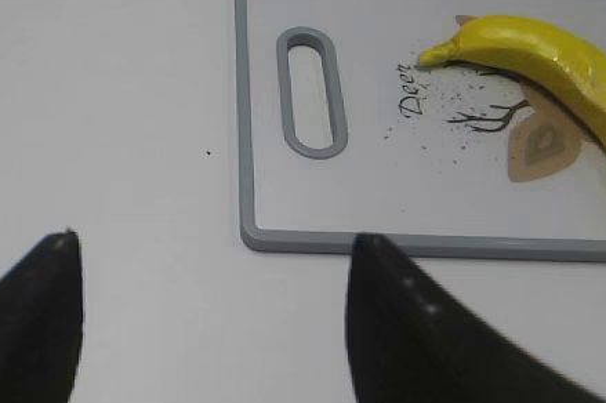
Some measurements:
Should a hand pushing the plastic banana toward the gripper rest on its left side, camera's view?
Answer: No.
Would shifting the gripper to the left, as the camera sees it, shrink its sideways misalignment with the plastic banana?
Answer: No.
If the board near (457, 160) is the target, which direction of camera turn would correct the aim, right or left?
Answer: Right.
